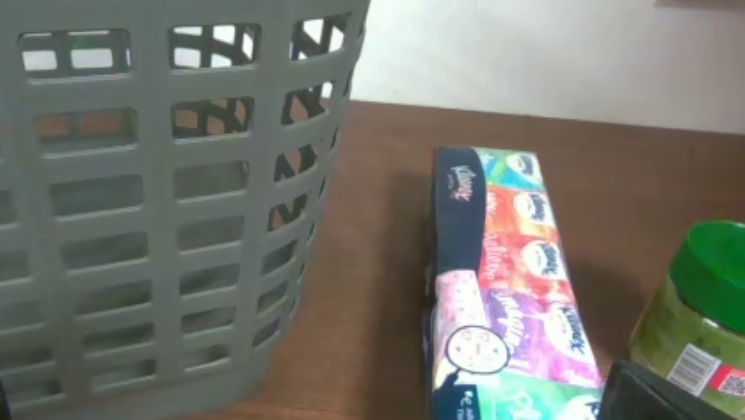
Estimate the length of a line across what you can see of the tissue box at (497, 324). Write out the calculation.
Real size ≈ 7.1 cm
Endpoints: (425, 328), (579, 321)
Size in the image = √((579 − 425)² + (328 − 321)²) = 154 px
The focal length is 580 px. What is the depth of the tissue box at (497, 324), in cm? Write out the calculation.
Depth = focal length × real size ÷ size in the image = 580 × 7.1 ÷ 154 = 26.7 cm
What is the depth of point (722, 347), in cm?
27.2
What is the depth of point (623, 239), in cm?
43.4
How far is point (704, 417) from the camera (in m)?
0.07
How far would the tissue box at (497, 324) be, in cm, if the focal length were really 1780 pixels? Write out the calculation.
Depth = focal length × real size ÷ size in the image = 1780 × 7.1 ÷ 154 = 82.1 cm
